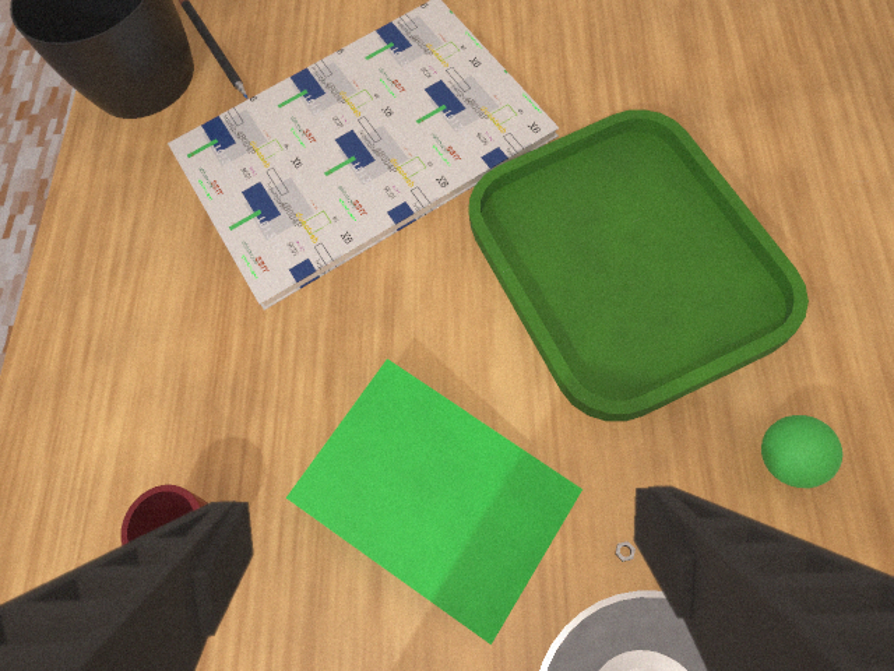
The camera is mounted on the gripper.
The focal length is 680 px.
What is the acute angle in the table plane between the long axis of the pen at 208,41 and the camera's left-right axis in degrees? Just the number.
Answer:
58
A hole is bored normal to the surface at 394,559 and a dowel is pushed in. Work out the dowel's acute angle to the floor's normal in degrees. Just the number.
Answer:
11
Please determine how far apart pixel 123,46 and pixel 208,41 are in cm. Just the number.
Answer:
9.7
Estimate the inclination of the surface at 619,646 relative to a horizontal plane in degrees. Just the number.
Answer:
38
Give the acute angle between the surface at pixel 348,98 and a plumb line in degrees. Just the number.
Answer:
90
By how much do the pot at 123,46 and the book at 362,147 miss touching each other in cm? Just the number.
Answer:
4.0
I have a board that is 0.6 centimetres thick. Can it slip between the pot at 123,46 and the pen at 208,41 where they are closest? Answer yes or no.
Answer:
yes
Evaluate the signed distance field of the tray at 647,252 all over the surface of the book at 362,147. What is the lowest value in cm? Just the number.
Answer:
0.6
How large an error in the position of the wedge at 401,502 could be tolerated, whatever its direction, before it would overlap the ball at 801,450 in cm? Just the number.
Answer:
10.1
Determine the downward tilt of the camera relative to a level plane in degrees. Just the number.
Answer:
66
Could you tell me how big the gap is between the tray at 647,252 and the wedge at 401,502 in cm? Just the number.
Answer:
4.0
